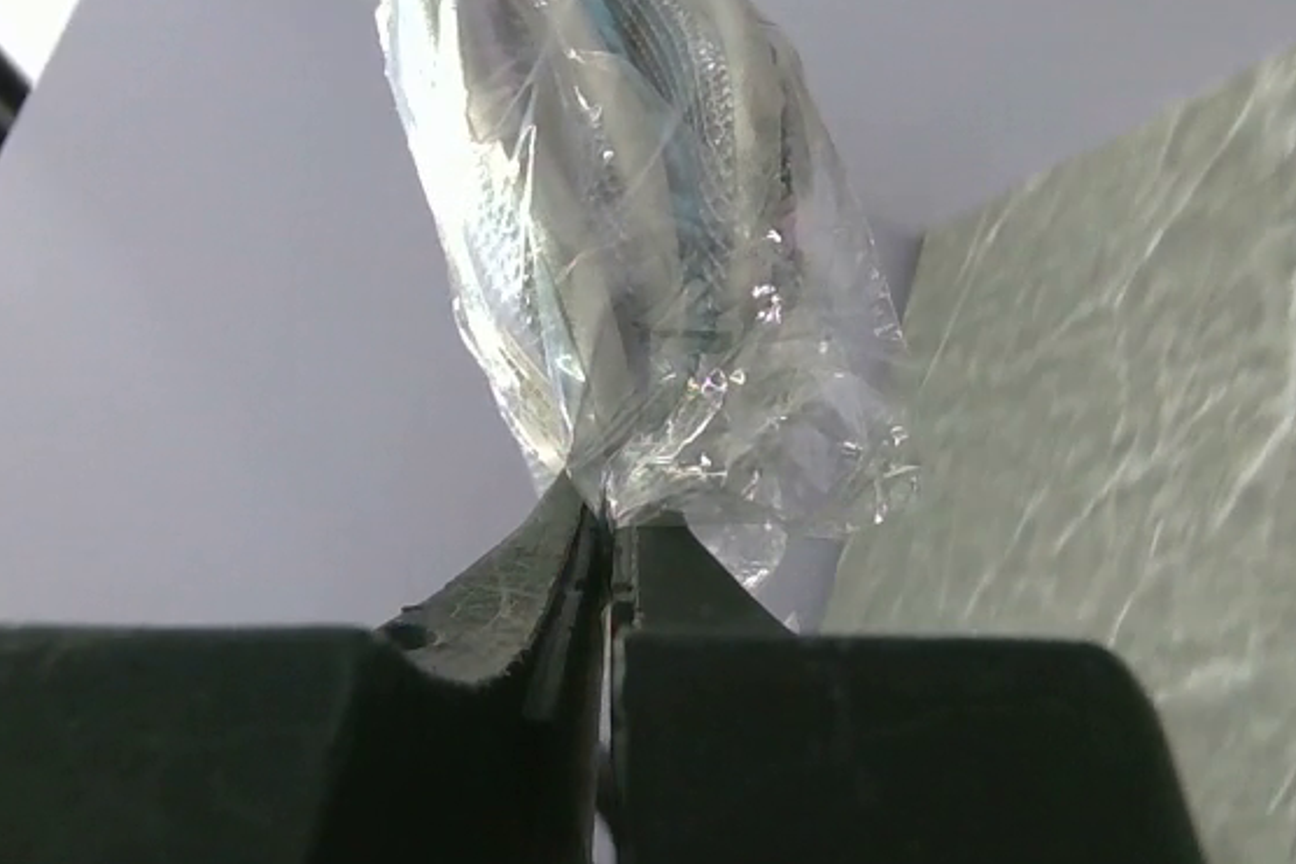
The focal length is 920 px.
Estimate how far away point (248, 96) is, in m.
0.893
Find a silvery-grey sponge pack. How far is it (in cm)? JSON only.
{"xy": [609, 173], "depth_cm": 12.6}
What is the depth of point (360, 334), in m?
0.879
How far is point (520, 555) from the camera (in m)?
0.096
